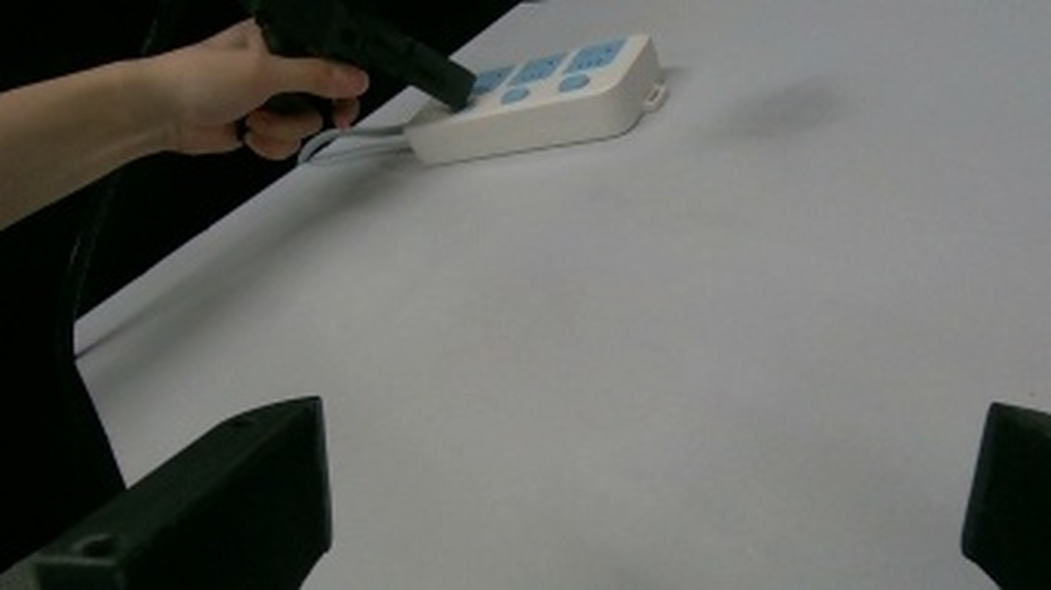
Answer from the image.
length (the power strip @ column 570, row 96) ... 17 cm
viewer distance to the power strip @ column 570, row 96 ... 36 cm
